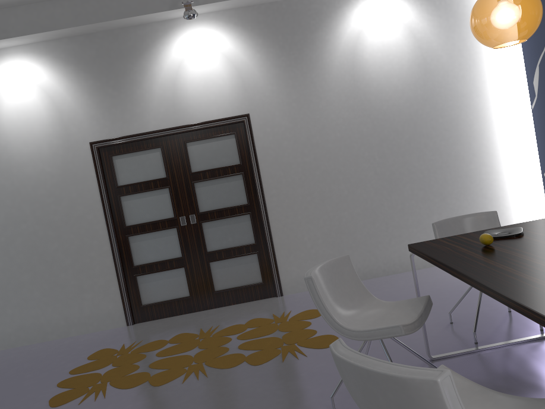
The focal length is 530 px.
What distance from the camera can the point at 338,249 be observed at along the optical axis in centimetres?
589

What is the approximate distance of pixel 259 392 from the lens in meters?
3.51

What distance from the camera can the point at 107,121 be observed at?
18.9 ft

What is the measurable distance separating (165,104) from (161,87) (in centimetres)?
18

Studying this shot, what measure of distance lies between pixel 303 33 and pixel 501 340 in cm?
373

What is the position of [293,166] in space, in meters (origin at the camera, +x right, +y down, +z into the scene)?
(0.23, -0.42, 5.82)

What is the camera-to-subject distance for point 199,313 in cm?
585

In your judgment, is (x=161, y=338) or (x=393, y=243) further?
(x=393, y=243)

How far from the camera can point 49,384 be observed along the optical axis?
4.46 metres

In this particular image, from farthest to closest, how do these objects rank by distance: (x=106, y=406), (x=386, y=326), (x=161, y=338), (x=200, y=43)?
1. (x=200, y=43)
2. (x=161, y=338)
3. (x=106, y=406)
4. (x=386, y=326)

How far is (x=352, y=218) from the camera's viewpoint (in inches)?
231

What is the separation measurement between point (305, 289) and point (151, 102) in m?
2.67

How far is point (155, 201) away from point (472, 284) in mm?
4120

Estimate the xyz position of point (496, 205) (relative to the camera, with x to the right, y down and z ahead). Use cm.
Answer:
(253, 1, 590)

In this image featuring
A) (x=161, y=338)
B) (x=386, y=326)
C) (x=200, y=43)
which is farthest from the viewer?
(x=200, y=43)

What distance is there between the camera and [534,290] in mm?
2055

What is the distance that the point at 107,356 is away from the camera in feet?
16.1

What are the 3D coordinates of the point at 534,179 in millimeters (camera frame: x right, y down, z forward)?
(2963, -285, 5888)

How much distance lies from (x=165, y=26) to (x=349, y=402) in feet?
14.2

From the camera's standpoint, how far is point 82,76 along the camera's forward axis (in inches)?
225

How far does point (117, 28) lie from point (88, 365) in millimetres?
3450

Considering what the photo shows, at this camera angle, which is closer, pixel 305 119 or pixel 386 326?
pixel 386 326

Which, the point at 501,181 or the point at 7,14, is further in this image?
the point at 501,181
